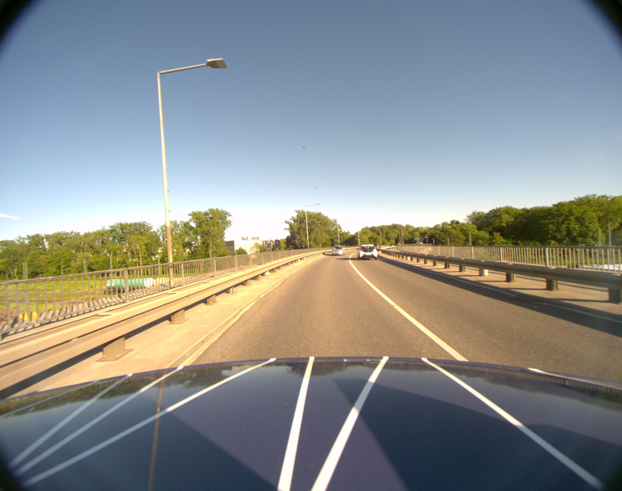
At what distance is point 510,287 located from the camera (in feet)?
23.0

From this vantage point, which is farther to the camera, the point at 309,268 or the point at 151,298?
the point at 309,268

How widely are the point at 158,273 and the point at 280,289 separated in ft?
13.8

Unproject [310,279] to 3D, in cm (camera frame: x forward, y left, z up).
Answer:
(1064, 9, -154)

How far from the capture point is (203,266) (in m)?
10.2

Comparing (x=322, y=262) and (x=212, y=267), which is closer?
(x=212, y=267)

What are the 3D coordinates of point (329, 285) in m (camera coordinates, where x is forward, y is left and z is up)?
(8.64, -0.69, -1.47)

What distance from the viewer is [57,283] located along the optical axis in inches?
180

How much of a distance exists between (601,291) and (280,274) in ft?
36.0

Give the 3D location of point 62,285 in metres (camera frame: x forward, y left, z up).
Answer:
(4.71, 5.38, -0.81)

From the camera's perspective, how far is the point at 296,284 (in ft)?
30.9

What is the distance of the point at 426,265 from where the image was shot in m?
13.4

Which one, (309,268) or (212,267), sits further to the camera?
(309,268)

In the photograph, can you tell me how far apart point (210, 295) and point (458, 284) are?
28.0 ft

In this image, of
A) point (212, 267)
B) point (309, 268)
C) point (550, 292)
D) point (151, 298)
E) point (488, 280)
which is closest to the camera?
point (550, 292)

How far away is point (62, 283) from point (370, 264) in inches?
595

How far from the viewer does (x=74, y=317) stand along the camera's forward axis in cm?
489

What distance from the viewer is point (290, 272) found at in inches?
507

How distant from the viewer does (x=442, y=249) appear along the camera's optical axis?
17.6 m

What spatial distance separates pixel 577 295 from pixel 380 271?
745cm

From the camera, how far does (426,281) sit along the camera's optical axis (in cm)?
906

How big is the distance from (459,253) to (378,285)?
10165mm

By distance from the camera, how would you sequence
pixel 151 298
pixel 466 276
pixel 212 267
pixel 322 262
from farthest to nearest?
pixel 322 262, pixel 212 267, pixel 466 276, pixel 151 298
